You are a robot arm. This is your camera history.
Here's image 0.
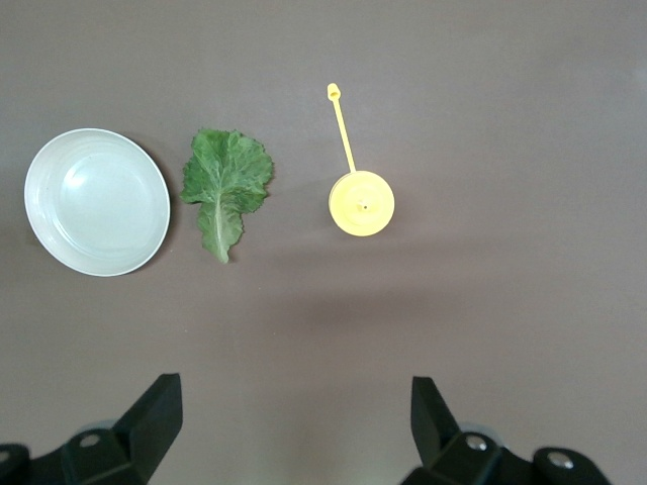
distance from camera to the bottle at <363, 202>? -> Approximately 36.0 centimetres.
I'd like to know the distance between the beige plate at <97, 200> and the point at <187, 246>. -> Approximately 13.8 centimetres.
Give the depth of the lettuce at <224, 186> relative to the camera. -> Approximately 51.8 centimetres.
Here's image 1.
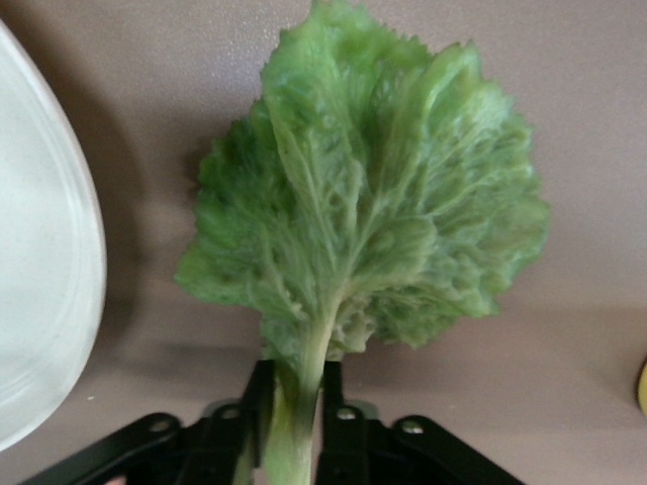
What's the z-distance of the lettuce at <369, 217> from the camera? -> Approximately 12.0 centimetres.
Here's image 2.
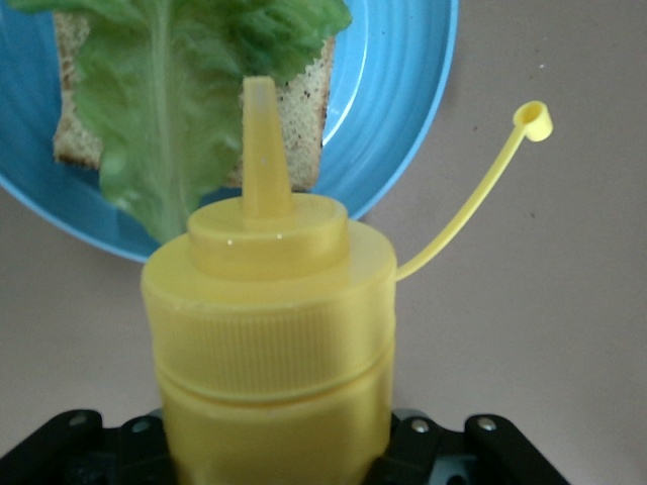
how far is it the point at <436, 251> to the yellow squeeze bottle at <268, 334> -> Approximately 16.6 centimetres.
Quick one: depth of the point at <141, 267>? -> Approximately 20.3 centimetres.
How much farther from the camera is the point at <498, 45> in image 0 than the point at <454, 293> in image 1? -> 36.7 centimetres.
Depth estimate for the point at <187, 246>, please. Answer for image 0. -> Approximately 55.3 centimetres.
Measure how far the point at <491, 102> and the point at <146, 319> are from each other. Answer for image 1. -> Approximately 14.6 centimetres.
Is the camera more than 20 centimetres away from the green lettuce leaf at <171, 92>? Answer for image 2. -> No.
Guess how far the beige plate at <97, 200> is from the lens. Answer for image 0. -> Approximately 54.1 centimetres.
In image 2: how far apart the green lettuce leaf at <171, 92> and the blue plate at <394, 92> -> Approximately 9.1 centimetres.
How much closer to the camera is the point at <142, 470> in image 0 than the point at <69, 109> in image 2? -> 3.4 centimetres.
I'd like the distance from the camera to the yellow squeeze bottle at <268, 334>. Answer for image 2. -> Approximately 6.9 centimetres.
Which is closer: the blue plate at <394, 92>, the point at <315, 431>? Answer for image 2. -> The point at <315, 431>.
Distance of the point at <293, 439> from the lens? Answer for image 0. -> Approximately 59.8 centimetres.
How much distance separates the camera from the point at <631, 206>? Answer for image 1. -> Approximately 14.5 centimetres.
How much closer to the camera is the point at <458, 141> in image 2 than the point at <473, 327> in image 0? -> 36.0 centimetres.
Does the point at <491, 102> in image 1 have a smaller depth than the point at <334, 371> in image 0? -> Yes.
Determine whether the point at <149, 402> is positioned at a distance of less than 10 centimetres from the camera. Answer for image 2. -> No.
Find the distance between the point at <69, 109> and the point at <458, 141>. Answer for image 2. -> Approximately 17.4 centimetres.
